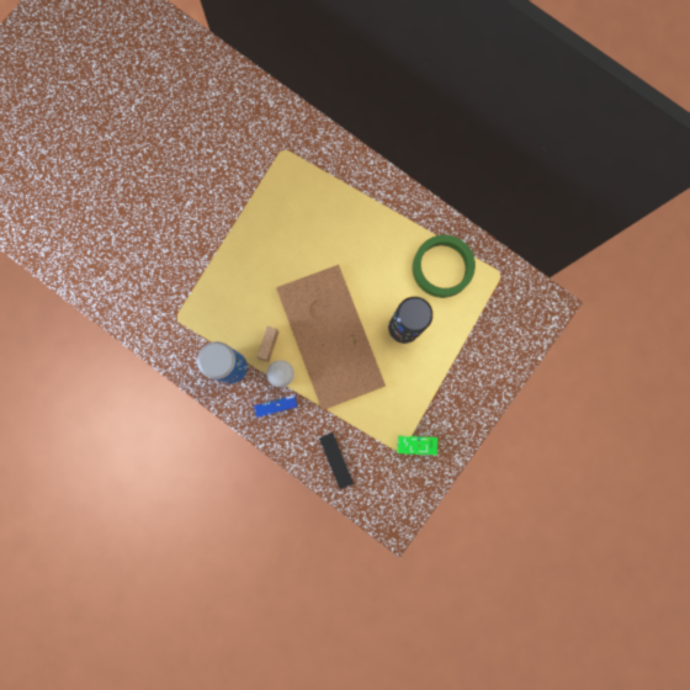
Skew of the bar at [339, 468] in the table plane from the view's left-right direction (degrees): 67
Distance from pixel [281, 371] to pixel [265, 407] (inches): 2.7
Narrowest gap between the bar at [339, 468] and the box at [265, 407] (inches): 2.4
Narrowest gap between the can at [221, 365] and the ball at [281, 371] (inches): 1.3
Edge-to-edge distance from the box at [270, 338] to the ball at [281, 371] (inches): 0.3
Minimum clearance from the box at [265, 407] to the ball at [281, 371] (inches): 0.7
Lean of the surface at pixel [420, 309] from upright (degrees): 89
